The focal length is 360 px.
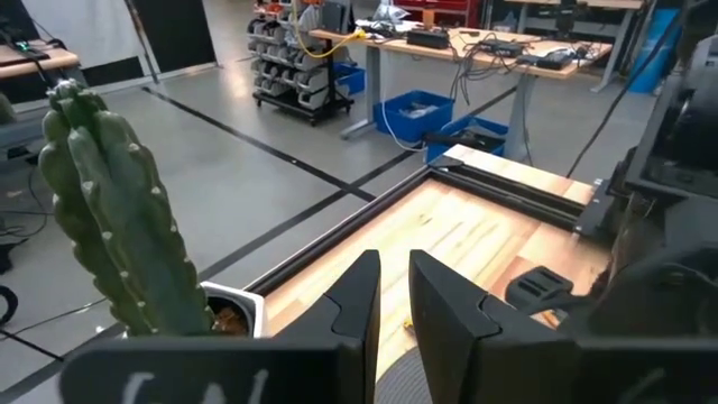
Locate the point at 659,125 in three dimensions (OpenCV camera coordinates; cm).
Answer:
(16.2, -4.4, 19.6)

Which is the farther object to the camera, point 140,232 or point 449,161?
point 449,161

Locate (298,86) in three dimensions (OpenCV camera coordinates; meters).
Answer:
(-0.546, -1.025, 3.142)

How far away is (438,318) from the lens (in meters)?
0.077

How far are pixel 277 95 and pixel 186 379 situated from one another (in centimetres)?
366.1

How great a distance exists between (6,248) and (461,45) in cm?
273.5

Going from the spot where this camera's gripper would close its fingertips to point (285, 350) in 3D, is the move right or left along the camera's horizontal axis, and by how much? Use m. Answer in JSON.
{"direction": "left", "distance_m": 0.018}

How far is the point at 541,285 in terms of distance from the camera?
315mm

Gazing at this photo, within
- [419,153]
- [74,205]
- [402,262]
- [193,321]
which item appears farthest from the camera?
[419,153]

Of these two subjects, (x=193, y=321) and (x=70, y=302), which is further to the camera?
(x=70, y=302)

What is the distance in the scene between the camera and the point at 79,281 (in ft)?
5.738

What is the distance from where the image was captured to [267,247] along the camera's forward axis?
1.941 metres

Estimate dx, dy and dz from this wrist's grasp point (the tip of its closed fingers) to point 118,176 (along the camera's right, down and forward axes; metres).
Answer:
(-0.152, -0.036, 0.099)

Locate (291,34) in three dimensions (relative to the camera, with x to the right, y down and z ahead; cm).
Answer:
(-56.0, -135.4, 286.0)

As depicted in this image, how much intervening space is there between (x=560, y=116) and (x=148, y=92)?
4.429m

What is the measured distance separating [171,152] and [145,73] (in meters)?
2.283

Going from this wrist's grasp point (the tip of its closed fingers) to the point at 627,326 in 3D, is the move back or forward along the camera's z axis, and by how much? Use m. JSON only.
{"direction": "forward", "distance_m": 0.067}

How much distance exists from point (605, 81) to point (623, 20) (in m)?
0.583

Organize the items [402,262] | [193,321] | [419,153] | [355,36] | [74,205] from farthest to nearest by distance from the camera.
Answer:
[419,153] > [355,36] > [402,262] > [193,321] > [74,205]

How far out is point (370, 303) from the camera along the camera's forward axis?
0.238 feet

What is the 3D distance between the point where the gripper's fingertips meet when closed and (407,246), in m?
0.532

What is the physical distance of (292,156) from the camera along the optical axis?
2.801 m

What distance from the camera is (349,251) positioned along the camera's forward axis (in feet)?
2.057

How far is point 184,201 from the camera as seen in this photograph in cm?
232.6

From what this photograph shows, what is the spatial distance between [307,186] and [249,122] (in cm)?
131.9

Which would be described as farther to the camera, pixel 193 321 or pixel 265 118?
pixel 265 118

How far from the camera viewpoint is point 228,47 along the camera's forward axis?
5.064m
